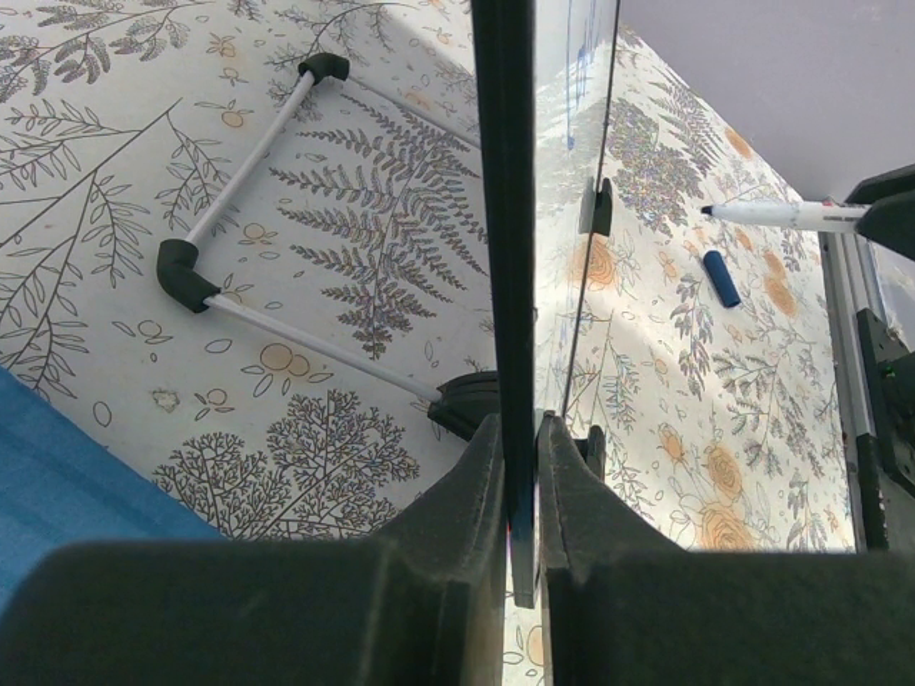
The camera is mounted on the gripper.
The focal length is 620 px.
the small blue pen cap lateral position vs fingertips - Right: 0.132 m.
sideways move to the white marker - Right: 0.095 m.
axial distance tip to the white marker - 0.095 m.
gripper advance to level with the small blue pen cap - 0.252 m.
